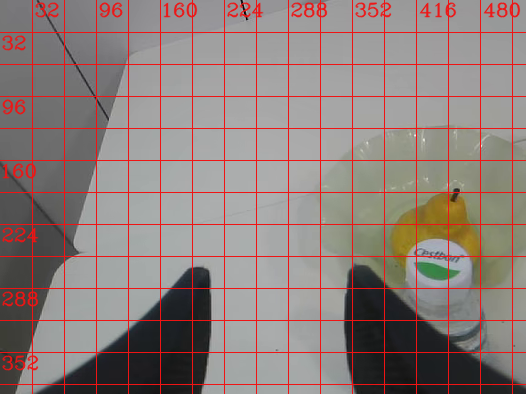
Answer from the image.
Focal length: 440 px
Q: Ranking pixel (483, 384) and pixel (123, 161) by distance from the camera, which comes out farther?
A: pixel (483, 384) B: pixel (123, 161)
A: B
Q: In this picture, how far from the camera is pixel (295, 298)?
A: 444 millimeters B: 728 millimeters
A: A
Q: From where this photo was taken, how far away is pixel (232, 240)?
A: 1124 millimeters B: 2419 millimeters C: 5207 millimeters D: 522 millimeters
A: D
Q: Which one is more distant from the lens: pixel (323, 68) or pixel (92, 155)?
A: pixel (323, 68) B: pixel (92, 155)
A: B
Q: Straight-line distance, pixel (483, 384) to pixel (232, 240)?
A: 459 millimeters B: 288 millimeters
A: A
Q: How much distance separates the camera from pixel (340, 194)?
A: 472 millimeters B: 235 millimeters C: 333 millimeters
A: A
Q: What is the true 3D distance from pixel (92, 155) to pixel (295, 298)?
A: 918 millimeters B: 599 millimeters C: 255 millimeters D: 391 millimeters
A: A
